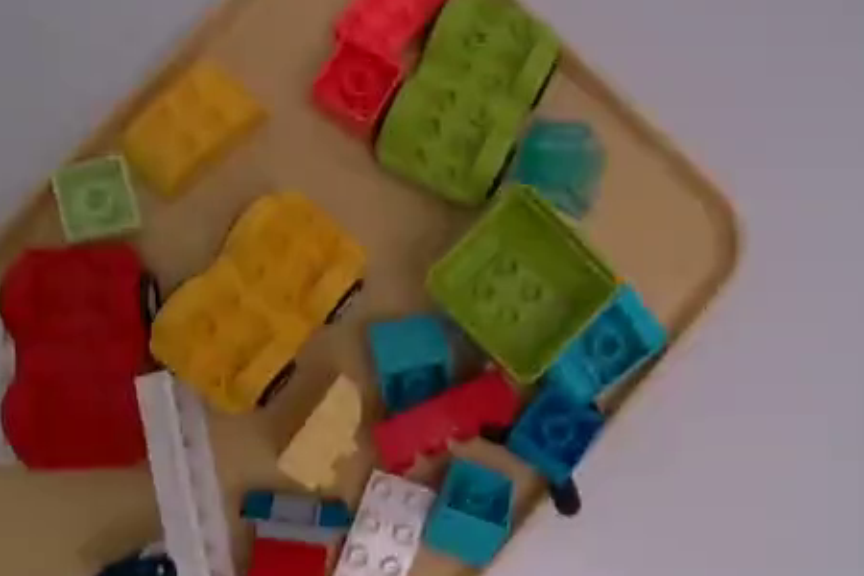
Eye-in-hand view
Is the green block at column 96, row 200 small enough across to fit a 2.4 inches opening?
yes
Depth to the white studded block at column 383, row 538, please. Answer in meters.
roughly 0.344 meters
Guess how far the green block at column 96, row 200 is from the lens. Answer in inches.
roughly 12.9 inches
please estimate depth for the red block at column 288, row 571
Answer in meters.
roughly 0.326 meters
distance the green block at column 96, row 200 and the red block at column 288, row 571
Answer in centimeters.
roughly 18.3 centimeters
